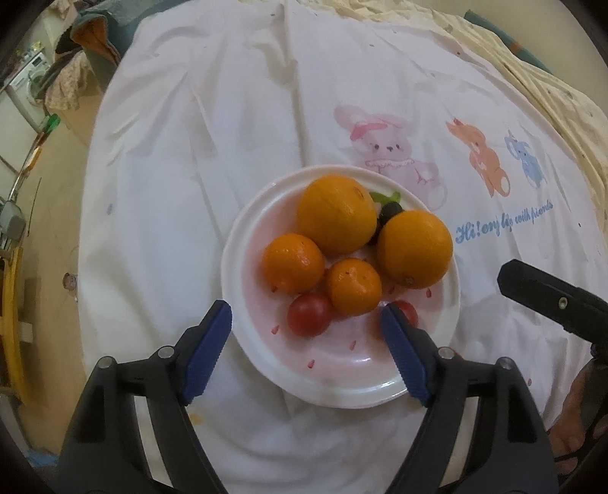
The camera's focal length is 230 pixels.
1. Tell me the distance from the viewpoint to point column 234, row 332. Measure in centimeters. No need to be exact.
Around 14 cm.
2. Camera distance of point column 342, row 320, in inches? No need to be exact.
Around 7 in.
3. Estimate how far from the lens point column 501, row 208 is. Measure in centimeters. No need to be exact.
Around 23 cm.
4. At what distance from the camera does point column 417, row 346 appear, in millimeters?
Around 76 mm.
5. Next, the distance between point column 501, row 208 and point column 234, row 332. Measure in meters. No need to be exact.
Around 0.34 m.
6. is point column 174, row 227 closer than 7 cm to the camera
No.
